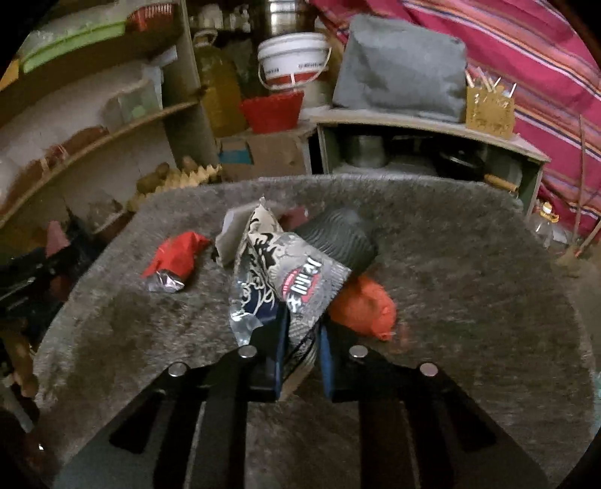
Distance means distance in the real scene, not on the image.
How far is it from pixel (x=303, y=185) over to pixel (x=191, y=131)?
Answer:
Estimated: 0.621 m.
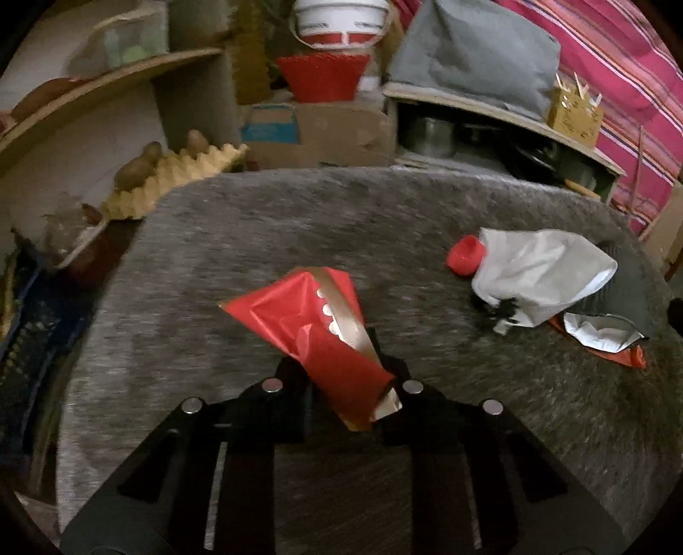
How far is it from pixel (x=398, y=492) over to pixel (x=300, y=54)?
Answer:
Estimated: 0.928 m.
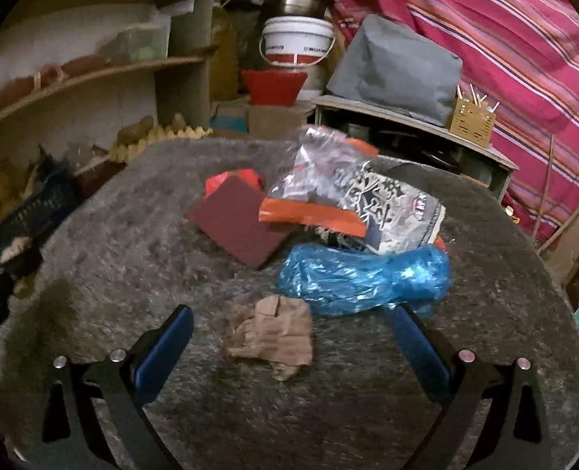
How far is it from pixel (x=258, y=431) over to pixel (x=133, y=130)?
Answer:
Estimated: 0.821 m.
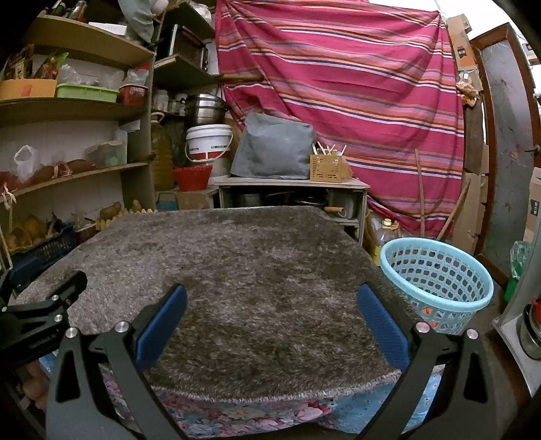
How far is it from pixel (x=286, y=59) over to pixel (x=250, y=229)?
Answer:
Estimated: 1.247 m.
